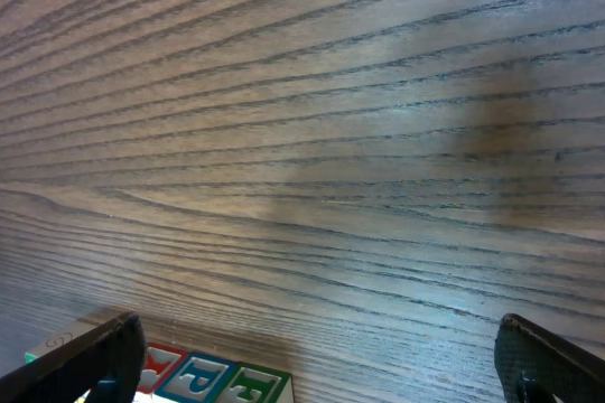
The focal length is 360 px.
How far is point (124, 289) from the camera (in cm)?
19.7
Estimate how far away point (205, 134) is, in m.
0.147
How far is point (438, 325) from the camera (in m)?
0.137
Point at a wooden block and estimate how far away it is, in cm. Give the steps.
Location: (258, 385)
Opposite edges: (226, 382), (291, 382)
Size in pixels = 291 - 226 = 65 px
True size: about 3.1 cm
Distance = focal length * true size / size in pixels = 360 * 3.1 / 65 = 17.2 cm
